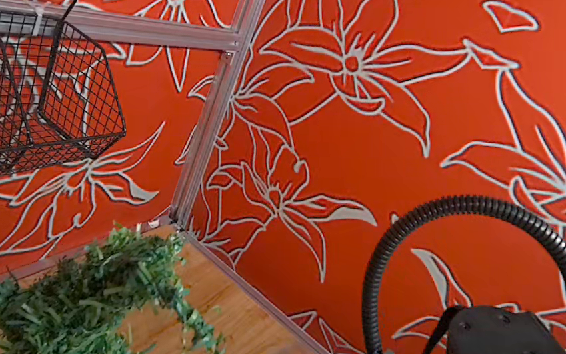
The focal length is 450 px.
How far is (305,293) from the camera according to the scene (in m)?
0.93

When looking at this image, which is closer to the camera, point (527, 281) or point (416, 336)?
point (527, 281)

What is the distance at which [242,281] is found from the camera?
0.98 metres

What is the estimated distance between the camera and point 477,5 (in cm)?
66.5

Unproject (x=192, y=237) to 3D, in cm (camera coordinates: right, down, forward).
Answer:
(-19.6, 11.9, 101.2)

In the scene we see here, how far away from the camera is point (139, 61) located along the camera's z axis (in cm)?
73.4

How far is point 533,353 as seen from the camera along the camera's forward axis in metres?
0.28

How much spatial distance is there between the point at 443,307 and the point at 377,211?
0.616 feet

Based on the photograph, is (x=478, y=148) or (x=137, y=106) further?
(x=137, y=106)

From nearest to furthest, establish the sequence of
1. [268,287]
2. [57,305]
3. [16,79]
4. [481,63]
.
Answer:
[57,305]
[16,79]
[481,63]
[268,287]

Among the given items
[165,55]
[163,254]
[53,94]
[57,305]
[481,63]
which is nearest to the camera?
[163,254]

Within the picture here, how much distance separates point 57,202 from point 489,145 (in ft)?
2.31

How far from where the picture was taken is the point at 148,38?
27.81 inches

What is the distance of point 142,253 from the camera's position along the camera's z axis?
201 mm

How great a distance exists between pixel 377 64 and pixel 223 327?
1.649 feet

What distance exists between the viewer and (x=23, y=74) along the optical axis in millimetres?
582

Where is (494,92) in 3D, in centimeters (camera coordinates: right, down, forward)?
(33.1, -12.5, 67.7)

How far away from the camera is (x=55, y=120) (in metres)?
0.65

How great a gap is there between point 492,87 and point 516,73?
3.9 cm

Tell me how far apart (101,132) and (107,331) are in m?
0.56

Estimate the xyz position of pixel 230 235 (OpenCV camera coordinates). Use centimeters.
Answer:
(-11.2, 11.6, 100.3)

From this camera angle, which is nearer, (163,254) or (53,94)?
(163,254)

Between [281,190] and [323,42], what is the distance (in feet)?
0.94
